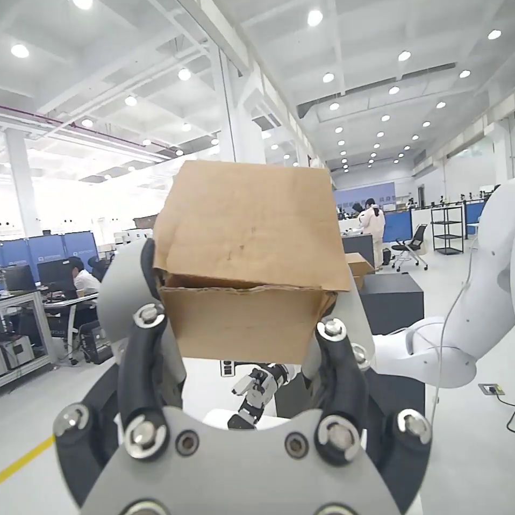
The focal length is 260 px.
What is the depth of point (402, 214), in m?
6.004
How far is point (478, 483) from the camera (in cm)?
105.7
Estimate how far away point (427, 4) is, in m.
3.373
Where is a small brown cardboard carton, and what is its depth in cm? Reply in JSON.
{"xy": [251, 264], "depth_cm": 9.9}
